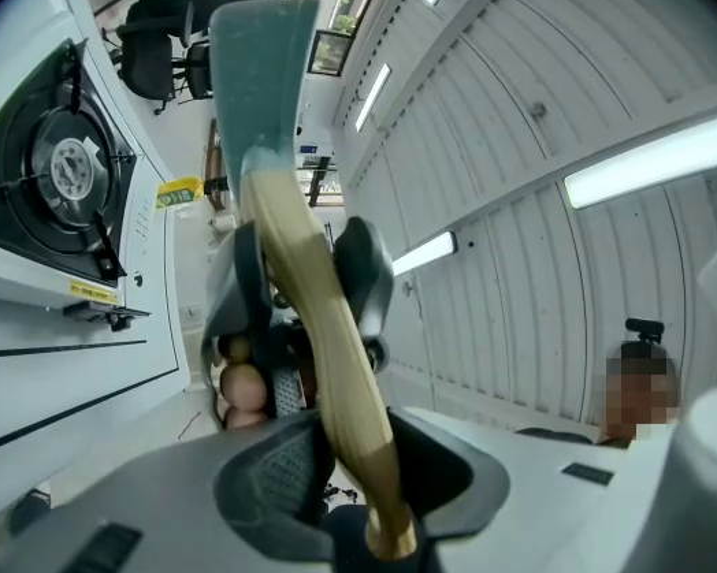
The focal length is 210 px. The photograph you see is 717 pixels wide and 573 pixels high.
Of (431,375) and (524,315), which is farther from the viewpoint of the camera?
(431,375)

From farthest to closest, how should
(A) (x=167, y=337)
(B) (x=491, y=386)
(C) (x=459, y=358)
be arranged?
1. (C) (x=459, y=358)
2. (B) (x=491, y=386)
3. (A) (x=167, y=337)

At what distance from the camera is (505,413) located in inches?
57.14

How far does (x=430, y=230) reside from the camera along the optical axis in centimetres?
211.4

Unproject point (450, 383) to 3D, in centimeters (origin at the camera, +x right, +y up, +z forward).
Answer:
(116.5, -119.6, 228.1)

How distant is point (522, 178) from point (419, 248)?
114.0cm

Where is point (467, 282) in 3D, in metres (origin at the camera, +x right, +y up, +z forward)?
(1.096, 0.058, 1.959)

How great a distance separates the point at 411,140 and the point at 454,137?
0.768 m

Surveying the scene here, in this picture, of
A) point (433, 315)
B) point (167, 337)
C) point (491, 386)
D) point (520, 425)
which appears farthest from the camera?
point (433, 315)

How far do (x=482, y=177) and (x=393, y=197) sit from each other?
1.490 m

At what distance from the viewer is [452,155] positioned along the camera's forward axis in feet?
6.129

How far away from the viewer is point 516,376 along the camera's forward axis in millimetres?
1481

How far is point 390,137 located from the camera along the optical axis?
276.1cm

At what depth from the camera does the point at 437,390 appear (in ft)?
7.722

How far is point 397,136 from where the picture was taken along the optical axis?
102.89 inches

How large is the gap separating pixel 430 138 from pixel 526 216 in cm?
146.1

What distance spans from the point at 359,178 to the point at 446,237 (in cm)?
273.3

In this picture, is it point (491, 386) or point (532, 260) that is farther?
point (491, 386)

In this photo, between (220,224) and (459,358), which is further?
(220,224)

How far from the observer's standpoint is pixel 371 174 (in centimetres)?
343.4

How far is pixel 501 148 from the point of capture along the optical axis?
1373 millimetres

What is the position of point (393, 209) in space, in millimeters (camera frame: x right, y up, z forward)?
(513, 1143, 2997)

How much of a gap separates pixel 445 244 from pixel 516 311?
2.753 ft
